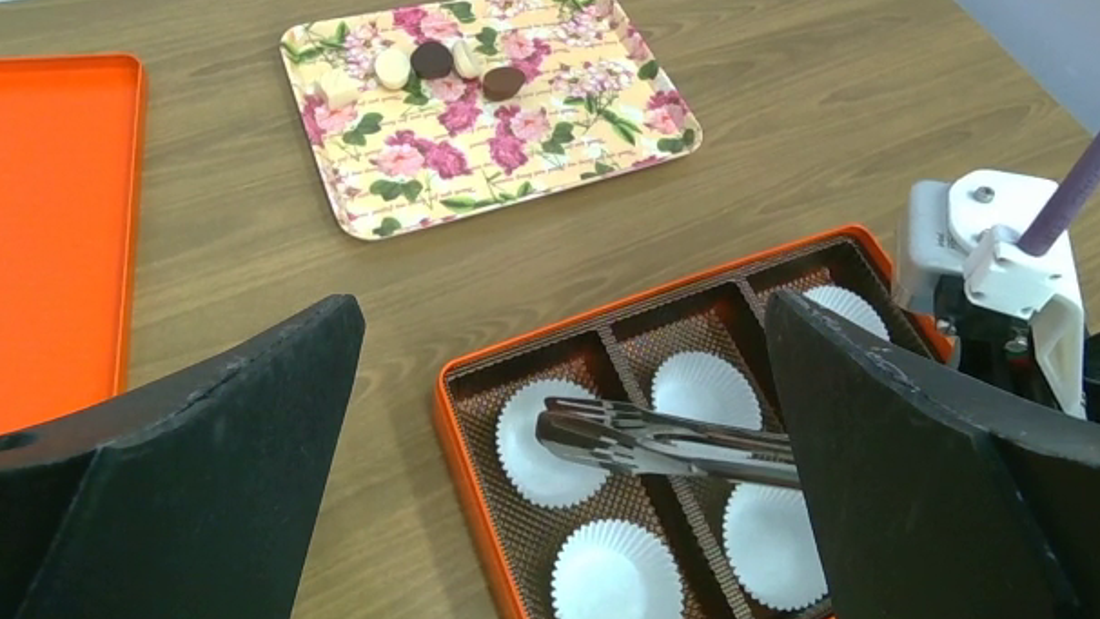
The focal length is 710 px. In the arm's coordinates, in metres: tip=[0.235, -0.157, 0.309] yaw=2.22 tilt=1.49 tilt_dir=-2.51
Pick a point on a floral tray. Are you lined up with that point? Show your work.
Floral tray: at (581, 158)
Where the gripper would land if it went straight down: (481, 546)
Error right in the image ≈ 0.062 m
Error up in the image ≈ 0.288 m
Image right, in the arm's axes = (cos(yaw), sin(yaw)) = (cos(2.22), sin(2.22)) = (-0.605, 0.797)
Image up, in the arm's axes = (-sin(yaw), cos(yaw)) = (-0.797, -0.605)
Move = error right × image right + error up × image up = 0.062 × (-0.605, 0.797) + 0.288 × (-0.797, -0.605) = (-0.267, -0.125) m
Goal = tip + move = (0.235, -0.157) + (-0.267, -0.125) = (-0.032, -0.282) m
Distance to move = √((-0.267)² + (-0.125)²) = 0.295 m
Lined up (within 0.02 m)? 0.295 ≥ 0.02, so no
